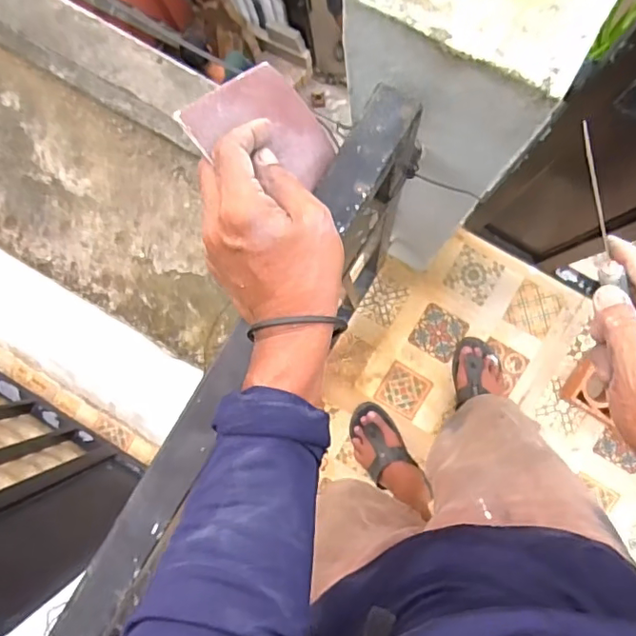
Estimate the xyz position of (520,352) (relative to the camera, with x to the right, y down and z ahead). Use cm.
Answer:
(47.6, 8.2, 128.9)

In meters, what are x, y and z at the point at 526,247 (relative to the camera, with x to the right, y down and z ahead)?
(0.443, -0.150, 1.162)

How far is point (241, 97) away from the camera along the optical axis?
0.38 meters

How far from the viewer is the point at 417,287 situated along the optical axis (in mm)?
1321

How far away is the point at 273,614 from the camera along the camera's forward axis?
29.8 centimetres

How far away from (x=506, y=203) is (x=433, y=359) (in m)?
0.39

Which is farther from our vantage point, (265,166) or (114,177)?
(114,177)

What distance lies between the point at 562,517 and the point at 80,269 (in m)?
2.10

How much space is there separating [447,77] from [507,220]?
0.80m

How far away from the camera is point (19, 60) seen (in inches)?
87.65

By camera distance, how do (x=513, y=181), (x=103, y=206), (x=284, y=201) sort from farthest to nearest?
(x=103, y=206)
(x=513, y=181)
(x=284, y=201)

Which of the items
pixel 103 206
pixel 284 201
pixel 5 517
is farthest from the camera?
pixel 103 206

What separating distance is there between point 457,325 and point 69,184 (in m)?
1.71

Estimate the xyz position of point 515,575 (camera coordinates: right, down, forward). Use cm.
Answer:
(15.6, 20.3, 43.2)

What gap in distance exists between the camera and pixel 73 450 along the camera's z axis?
4.036 feet

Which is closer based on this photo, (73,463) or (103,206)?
(73,463)

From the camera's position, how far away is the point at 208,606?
287 mm

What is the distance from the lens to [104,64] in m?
2.24

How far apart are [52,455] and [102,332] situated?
0.83 meters

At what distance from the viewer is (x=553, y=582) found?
419 mm

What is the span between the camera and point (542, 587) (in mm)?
417

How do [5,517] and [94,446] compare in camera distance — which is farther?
[94,446]

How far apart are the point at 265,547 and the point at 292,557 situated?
0.02m
